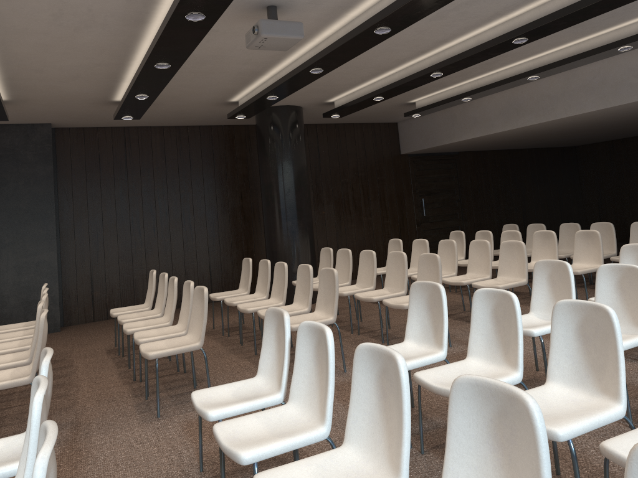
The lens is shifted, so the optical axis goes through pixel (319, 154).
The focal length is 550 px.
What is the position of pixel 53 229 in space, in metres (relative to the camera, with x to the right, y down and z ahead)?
(-4.02, 1.14, 8.27)

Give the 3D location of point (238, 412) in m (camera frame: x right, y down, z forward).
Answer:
(-0.42, 1.36, 2.88)

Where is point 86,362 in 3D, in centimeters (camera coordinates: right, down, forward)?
(-259, 232, 610)

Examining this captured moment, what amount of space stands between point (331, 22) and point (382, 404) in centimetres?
360

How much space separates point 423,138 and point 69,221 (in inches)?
262

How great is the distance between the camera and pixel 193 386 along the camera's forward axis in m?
4.87

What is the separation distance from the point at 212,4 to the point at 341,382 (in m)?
3.20

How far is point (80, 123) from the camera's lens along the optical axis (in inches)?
341

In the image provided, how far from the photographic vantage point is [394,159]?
457 inches

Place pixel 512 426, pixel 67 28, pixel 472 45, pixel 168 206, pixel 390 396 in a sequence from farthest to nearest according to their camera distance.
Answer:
pixel 168 206, pixel 472 45, pixel 67 28, pixel 390 396, pixel 512 426

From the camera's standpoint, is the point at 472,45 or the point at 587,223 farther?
the point at 587,223

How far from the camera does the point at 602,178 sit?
13479 millimetres

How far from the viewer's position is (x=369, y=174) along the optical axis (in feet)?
37.1

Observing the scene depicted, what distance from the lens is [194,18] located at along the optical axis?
154 inches

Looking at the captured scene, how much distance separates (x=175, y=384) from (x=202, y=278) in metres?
4.64

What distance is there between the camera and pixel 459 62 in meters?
6.01

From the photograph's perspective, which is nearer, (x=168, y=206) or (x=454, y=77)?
(x=454, y=77)

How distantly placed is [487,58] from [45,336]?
4930 millimetres

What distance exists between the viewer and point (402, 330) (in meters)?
6.22

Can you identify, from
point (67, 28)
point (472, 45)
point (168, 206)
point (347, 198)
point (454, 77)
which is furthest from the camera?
point (347, 198)

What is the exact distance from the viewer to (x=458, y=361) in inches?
130

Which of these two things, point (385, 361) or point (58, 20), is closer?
point (385, 361)

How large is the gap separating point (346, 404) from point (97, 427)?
186 centimetres
